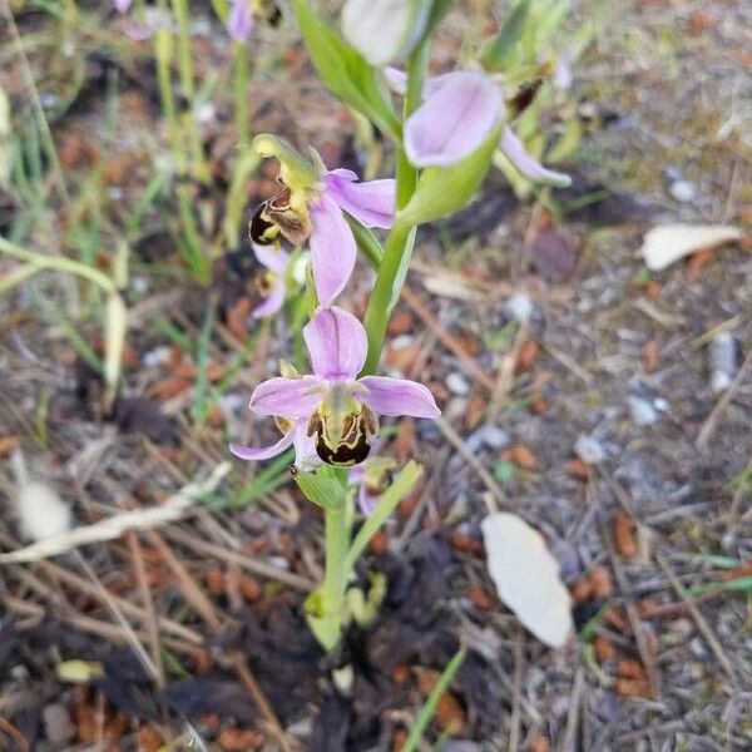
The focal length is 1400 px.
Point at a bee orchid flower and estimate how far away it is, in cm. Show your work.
Pixel: (334, 399)
Edge pixels: (236, 454), (414, 381)
Span in pixels = sqrt((414 - 236)^2 + (454 - 381)^2) = 192 px
Physical span ≈ 2.8 cm
Distance from the camera = focal length * physical span / span in pixels = 1400 * 2.8 / 192 = 20.4 cm
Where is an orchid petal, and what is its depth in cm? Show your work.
Pixel: (330, 250)
Edge pixels: (325, 193), (331, 303)
Span in pixels = sqrt((331 - 325)^2 + (303 - 193)^2) = 110 px
Physical span ≈ 1.6 cm
Distance from the camera = focal length * physical span / span in pixels = 1400 * 1.6 / 110 = 20.4 cm
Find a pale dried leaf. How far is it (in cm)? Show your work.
Pixel: (528, 577)
Edge pixels: (494, 514), (563, 644)
Span in pixels = sqrt((563 - 494)^2 + (644 - 514)^2) = 147 px
Physical span ≈ 2.7 cm
Distance from the camera = focal length * physical span / span in pixels = 1400 * 2.7 / 147 = 25.7 cm
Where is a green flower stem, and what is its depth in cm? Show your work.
Pixel: (400, 231)
Edge pixels: (375, 371), (423, 43)
Span in pixels = sqrt((423 - 375)^2 + (371 - 43)^2) = 331 px
Physical span ≈ 4.6 cm
Distance from the camera = focal length * physical span / span in pixels = 1400 * 4.6 / 331 = 19.5 cm
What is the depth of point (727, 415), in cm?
28.8
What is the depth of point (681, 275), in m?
0.313
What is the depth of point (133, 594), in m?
0.260
